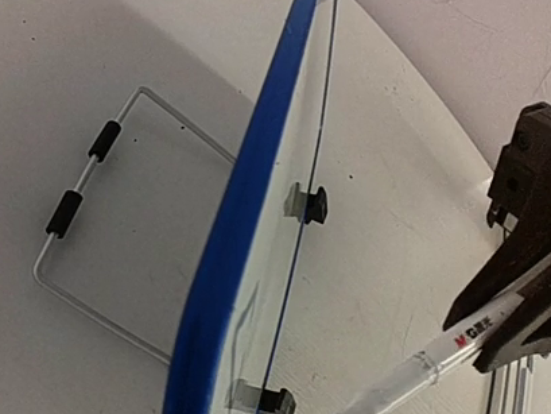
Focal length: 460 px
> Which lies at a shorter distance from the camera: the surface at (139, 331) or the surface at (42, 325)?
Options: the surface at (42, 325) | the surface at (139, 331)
the surface at (42, 325)
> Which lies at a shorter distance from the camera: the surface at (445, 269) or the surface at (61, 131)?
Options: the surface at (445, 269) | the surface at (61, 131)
the surface at (61, 131)
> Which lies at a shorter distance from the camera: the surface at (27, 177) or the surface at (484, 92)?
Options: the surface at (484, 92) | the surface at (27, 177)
the surface at (27, 177)
